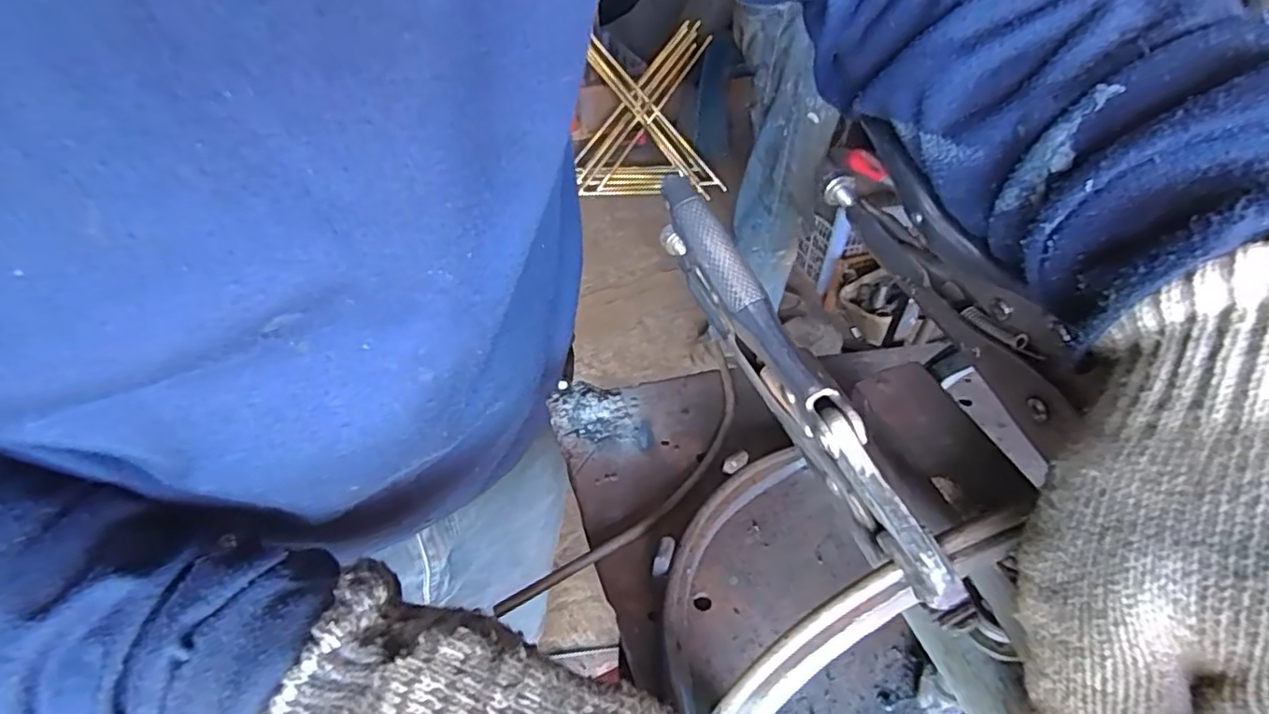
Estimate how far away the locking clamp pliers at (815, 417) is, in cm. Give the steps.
Edge pixels: (661, 190), (959, 603)
Real size parallel to the image plane: about 16.6 cm
Size in the image = sqrt((959 - 661)^2 + (603 - 190)^2) = 509 px
Focal length: about 640 px
Distance = focal length * real size / size in the image = 640 * 16.6 / 509 = 20.9 cm
